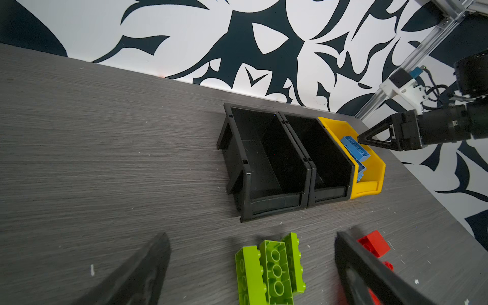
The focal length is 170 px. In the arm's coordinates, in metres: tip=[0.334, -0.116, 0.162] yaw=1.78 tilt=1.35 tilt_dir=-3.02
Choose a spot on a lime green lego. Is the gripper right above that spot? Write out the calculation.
Lime green lego: at (251, 285)
Spot straight below the gripper: (199, 298)
Error right in the image ≈ 0.048 m
Error up in the image ≈ 0.008 m
Image right, in the arm's axes = (cos(yaw), sin(yaw)) = (cos(1.78), sin(1.78)) = (-0.208, 0.978)
Image up, in the arm's axes = (-sin(yaw), cos(yaw)) = (-0.978, -0.208)
Move = error right × image right + error up × image up = 0.048 × (-0.208, 0.978) + 0.008 × (-0.978, -0.208) = (-0.018, 0.045) m
New position = tip + move = (0.334, -0.116) + (-0.018, 0.045) = (0.316, -0.071) m
Length of the move = √((-0.018)² + 0.045²) = 0.048 m
Lined up (within 0.02 m)? 0.048 ≥ 0.02, so no
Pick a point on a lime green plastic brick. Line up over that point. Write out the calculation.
Lime green plastic brick: at (273, 259)
Spot straight below the gripper: (199, 298)
Error right in the image ≈ 0.081 m
Error up in the image ≈ 0.037 m
Image right, in the arm's axes = (cos(yaw), sin(yaw)) = (cos(1.78), sin(1.78)) = (-0.208, 0.978)
Image up, in the arm's axes = (-sin(yaw), cos(yaw)) = (-0.978, -0.208)
Move = error right × image right + error up × image up = 0.081 × (-0.208, 0.978) + 0.037 × (-0.978, -0.208) = (-0.053, 0.072) m
New position = tip + move = (0.334, -0.116) + (-0.053, 0.072) = (0.281, -0.044) m
Length of the move = √((-0.053)² + 0.072²) = 0.089 m
Lined up before moving (within 0.02 m)? 0.089 ≥ 0.02, so no
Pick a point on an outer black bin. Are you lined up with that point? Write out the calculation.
Outer black bin: at (268, 166)
Spot straight below the gripper: (199, 298)
Error right in the image ≈ 0.098 m
Error up in the image ≈ 0.206 m
Image right, in the arm's axes = (cos(yaw), sin(yaw)) = (cos(1.78), sin(1.78)) = (-0.208, 0.978)
Image up, in the arm's axes = (-sin(yaw), cos(yaw)) = (-0.978, -0.208)
Move = error right × image right + error up × image up = 0.098 × (-0.208, 0.978) + 0.206 × (-0.978, -0.208) = (-0.222, 0.053) m
New position = tip + move = (0.334, -0.116) + (-0.222, 0.053) = (0.112, -0.063) m
Length of the move = √((-0.222)² + 0.053²) = 0.228 m
Lined up (within 0.02 m)? 0.228 ≥ 0.02, so no
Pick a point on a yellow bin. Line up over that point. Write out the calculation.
Yellow bin: at (370, 185)
Spot straight below the gripper: (199, 298)
Error right in the image ≈ 0.330 m
Error up in the image ≈ 0.197 m
Image right, in the arm's axes = (cos(yaw), sin(yaw)) = (cos(1.78), sin(1.78)) = (-0.208, 0.978)
Image up, in the arm's axes = (-sin(yaw), cos(yaw)) = (-0.978, -0.208)
Move = error right × image right + error up × image up = 0.330 × (-0.208, 0.978) + 0.197 × (-0.978, -0.208) = (-0.261, 0.282) m
New position = tip + move = (0.334, -0.116) + (-0.261, 0.282) = (0.073, 0.166) m
Length of the move = √((-0.261)² + 0.282²) = 0.384 m
Lined up before moving (within 0.02 m)? 0.384 ≥ 0.02, so no
